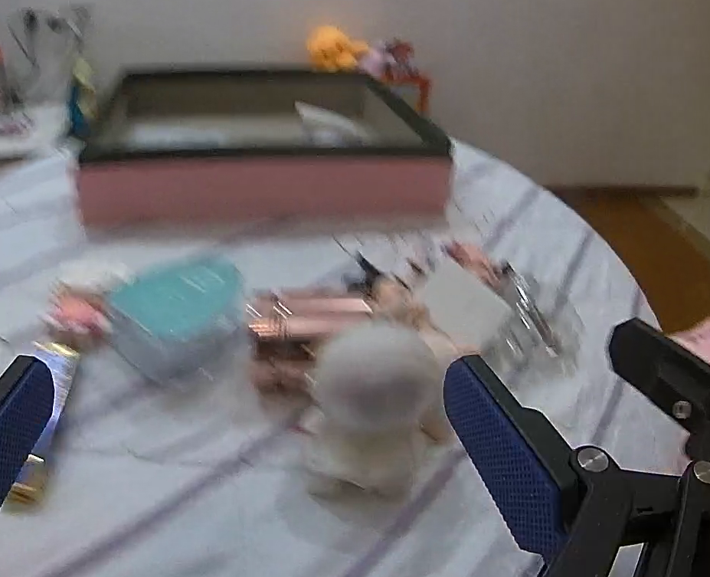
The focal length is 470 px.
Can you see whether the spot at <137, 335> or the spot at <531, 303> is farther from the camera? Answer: The spot at <531, 303>.
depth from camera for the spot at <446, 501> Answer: 17.7 centimetres.
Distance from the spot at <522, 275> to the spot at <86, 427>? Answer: 27.2 centimetres.
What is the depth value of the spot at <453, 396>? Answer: 11.0 centimetres.
